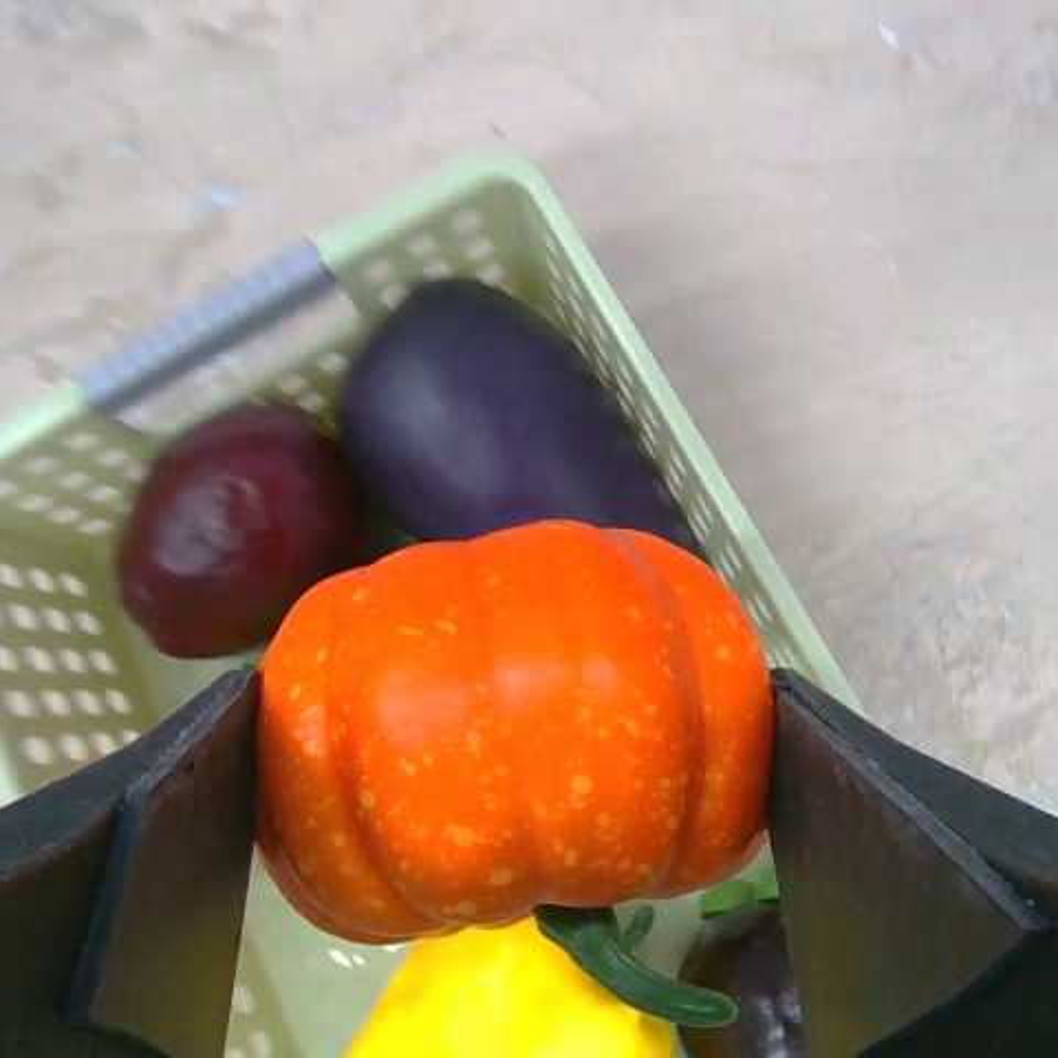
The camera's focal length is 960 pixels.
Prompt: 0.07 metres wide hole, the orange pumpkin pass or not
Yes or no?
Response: Yes

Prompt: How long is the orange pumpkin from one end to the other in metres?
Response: 0.069 metres

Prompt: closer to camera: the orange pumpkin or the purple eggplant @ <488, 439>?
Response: The orange pumpkin

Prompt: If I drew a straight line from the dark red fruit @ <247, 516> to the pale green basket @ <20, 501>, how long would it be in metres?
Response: 0.081 metres

